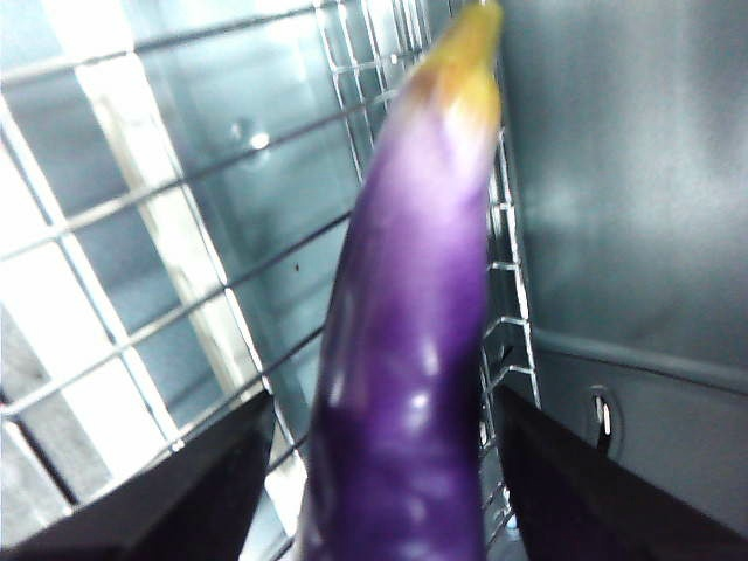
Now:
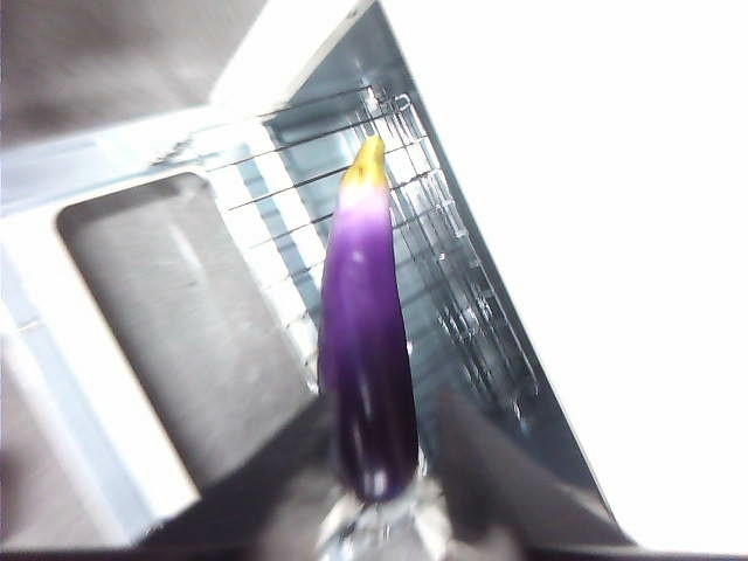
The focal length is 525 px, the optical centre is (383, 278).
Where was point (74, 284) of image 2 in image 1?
out of view
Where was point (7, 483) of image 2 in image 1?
out of view
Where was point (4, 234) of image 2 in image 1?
out of view
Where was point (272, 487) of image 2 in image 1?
on the gripper
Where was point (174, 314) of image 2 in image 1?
out of view
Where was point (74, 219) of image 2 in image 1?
out of view
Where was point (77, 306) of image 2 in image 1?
out of view
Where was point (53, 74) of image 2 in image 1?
out of view
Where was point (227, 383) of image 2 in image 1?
out of view
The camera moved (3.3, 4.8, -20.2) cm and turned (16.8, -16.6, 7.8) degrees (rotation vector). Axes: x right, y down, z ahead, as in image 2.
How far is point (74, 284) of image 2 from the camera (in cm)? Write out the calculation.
Same point in image 1: out of view, so can't triangulate
Depth: about 29.8 cm
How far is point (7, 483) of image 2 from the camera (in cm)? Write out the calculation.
Same point in image 1: out of view, so can't triangulate
Depth: about 26.9 cm
